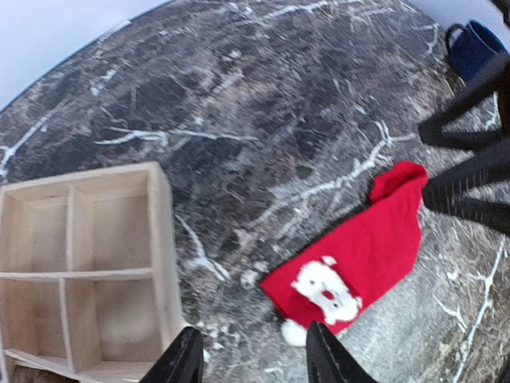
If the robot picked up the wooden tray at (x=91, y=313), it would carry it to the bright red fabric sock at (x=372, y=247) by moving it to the right in the frame.
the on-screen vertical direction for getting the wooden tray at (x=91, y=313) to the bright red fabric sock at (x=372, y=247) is up
